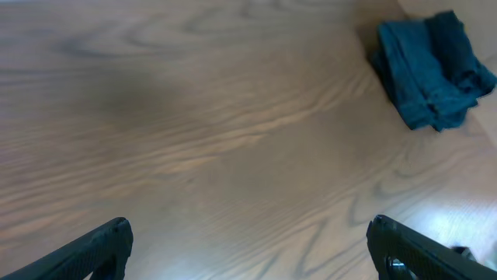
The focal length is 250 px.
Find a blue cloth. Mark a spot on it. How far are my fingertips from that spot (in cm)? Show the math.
Where the fingertips would meet: pixel (248, 229), depth ≈ 9.5 cm
Blue cloth: pixel (436, 78), depth ≈ 57.4 cm
Forward = object depth − fingertip depth = 57.4 − 9.5 = 47.9 cm
Right of the fingertips ≈ 42.8 cm
Down from the fingertips ≈ -17.7 cm
Total distance = √(forward² + right² + down²) = √(47.9² + 42.8² + (-17.7)²) = 66.6 cm
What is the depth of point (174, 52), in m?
0.455
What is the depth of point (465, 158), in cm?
64.5
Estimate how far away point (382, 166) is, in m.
0.538
